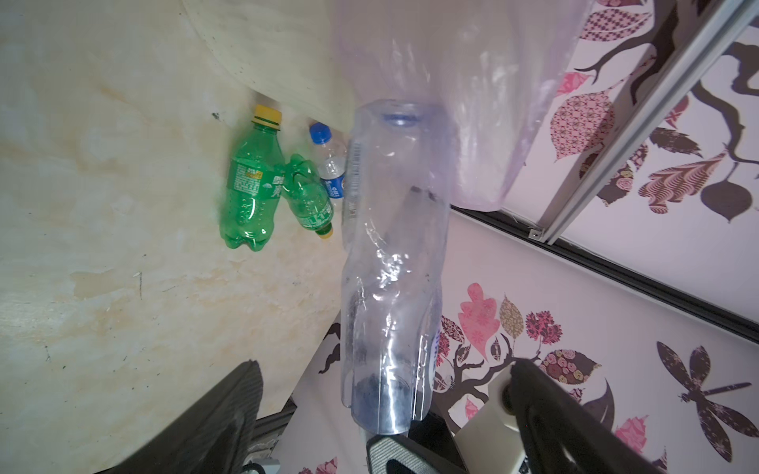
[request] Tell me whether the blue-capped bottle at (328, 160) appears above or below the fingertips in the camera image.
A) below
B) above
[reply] B
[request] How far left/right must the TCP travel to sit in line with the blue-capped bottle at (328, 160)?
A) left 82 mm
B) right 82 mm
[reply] A
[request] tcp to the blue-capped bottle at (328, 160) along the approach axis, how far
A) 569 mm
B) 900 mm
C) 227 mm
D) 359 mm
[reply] D
